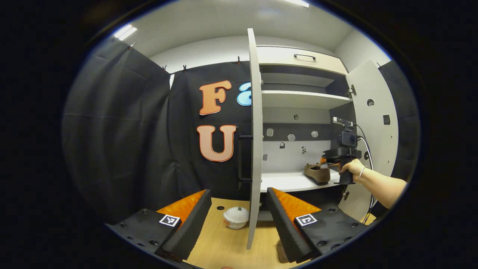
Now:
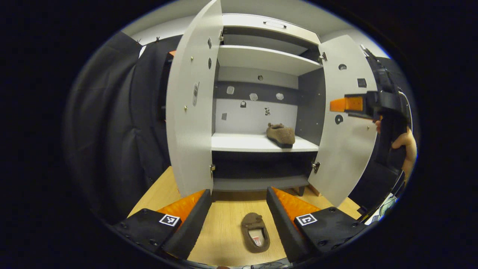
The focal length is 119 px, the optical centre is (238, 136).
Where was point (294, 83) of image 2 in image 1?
[326, 118]
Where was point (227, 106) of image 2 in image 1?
[267, 147]
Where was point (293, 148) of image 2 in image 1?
[328, 184]
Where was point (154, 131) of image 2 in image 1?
[192, 165]
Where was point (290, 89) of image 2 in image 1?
[323, 125]
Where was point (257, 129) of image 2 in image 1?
[295, 166]
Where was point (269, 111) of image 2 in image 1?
[306, 149]
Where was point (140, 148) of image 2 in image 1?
[178, 180]
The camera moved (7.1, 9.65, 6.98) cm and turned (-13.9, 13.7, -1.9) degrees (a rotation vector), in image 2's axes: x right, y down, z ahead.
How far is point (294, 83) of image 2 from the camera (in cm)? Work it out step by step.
Same point in image 1: (326, 118)
Lens distortion: too large to triangulate
Depth ≈ 61.9 cm
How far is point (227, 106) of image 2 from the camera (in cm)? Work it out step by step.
Same point in image 1: (267, 147)
Lens distortion: too large to triangulate
Depth ≈ 64.3 cm
